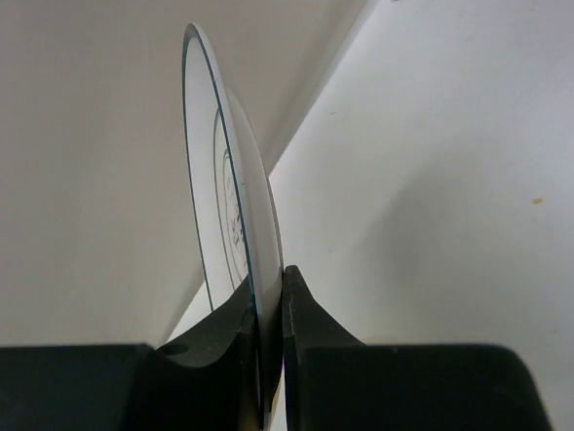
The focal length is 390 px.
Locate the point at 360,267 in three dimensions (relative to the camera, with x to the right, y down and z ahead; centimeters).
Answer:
(7.6, 5.4, 40.0)

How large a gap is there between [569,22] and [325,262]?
0.977 ft

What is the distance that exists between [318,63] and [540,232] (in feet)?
1.013

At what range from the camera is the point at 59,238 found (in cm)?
47.5

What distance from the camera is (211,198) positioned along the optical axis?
0.224m

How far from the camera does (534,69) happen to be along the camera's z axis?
0.286 metres

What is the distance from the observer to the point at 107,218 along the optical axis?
488 millimetres

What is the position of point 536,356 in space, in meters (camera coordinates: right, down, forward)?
(0.182, 0.103, 0.274)

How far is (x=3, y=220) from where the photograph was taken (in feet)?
1.390

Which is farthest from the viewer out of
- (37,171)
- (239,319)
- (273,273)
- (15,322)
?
(15,322)

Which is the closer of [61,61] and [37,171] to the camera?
[61,61]

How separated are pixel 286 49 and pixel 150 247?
0.330 meters

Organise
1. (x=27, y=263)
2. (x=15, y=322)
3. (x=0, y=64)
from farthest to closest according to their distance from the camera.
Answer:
1. (x=15, y=322)
2. (x=27, y=263)
3. (x=0, y=64)

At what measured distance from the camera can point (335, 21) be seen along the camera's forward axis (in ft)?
1.446

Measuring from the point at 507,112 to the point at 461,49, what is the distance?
7.5 centimetres

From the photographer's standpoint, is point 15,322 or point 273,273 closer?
point 273,273

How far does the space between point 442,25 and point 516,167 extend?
0.489ft

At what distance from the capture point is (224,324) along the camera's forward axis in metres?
0.088

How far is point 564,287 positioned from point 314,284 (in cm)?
24.9

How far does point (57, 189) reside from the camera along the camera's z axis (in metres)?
0.428

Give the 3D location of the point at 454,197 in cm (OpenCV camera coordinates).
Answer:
(14.1, -1.5, 32.3)

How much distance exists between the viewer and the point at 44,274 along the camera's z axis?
0.503 m
